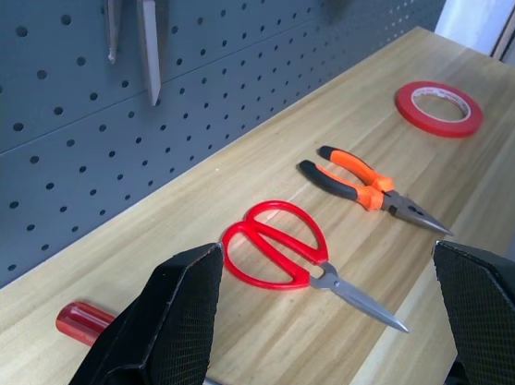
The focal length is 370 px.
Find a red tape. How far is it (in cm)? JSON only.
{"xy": [465, 126], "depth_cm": 45.9}
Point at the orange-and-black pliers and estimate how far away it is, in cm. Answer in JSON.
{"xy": [379, 194], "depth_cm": 35.3}
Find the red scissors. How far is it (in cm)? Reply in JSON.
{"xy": [251, 228], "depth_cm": 32.0}
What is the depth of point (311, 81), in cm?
49.5
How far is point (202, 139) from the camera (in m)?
0.378
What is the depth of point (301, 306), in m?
0.291
